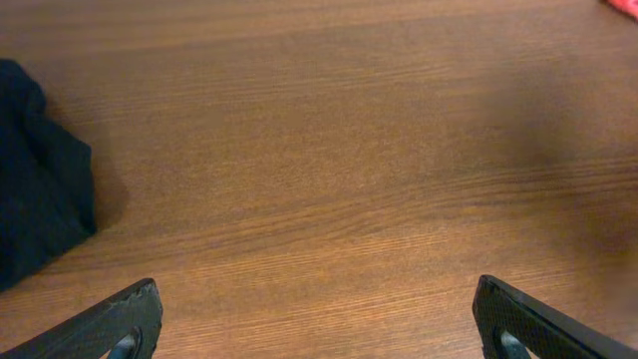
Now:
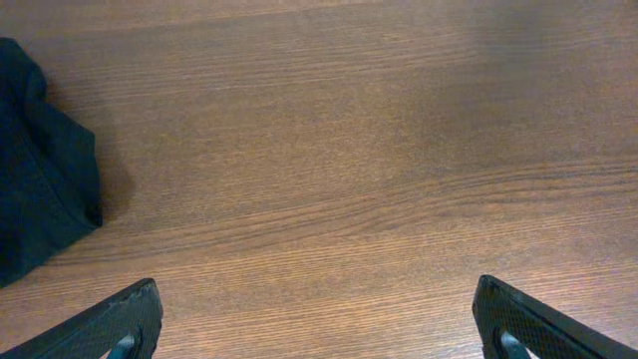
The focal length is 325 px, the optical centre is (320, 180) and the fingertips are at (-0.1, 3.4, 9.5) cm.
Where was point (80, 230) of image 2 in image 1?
[74, 238]
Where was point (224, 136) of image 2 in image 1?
[216, 147]
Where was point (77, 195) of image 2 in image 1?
[72, 205]
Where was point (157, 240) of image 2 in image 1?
[149, 247]
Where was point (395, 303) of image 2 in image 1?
[381, 303]
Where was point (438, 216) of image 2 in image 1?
[420, 219]
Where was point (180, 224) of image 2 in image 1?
[173, 231]
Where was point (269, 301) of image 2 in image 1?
[259, 304]
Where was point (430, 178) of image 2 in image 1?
[411, 183]
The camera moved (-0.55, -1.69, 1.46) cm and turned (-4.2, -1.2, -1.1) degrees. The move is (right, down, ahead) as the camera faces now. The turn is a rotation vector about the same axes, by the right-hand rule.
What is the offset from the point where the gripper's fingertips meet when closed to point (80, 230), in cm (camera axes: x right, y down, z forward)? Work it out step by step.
In image 1: (74, 238)
Lens distortion: small
Without the rotation = (74, 238) rotated by (4.2, 1.2, 1.1) degrees = (86, 208)
Parallax in y = 208 − 230 = -22 px
Pixels from centre = 208 − 180 = 28 px
Depth = (focal length × move down − pixels from centre × move ahead) / parallax = (325 × (-1.69) − 28 × 1.46) / (-22) = (-549.25 − 40.88) / (-22) = -590.13 / (-22) = 26.8 cm
Right of the camera ≈ -20.1 cm
Down from the camera ≈ 4.2 cm
From the fingertips = (right, down, depth) − fingertips = (-20.1, 4.2, 26.8) − (-0.1, 3.4, 9.5) = (-20.0, 0.8, 17.3) cm
Between the fingers? no
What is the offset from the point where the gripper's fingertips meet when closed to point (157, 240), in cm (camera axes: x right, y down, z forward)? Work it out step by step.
In image 1: (149, 247)
Lens distortion: small
Without the rotation = (149, 247) rotated by (4.2, 1.2, 1.1) degrees = (159, 219)
Parallax in y = 219 − 240 = -21 px
Pixels from centre = 219 − 180 = 39 px
Depth = (focal length × move down − pixels from centre × move ahead) / parallax = (325 × (-1.69) − 39 × 1.46) / (-21) = (-549.25 − 56.94) / (-21) = -606.19 / (-21) = 28.9 cm
Right of the camera ≈ -14.7 cm
Down from the camera ≈ 5.4 cm
From the fingertips = (right, down, depth) − fingertips = (-14.7, 5.4, 28.9) − (-0.1, 3.4, 9.5) = (-14.6, 2.0, 19.4) cm
Between the fingers? no
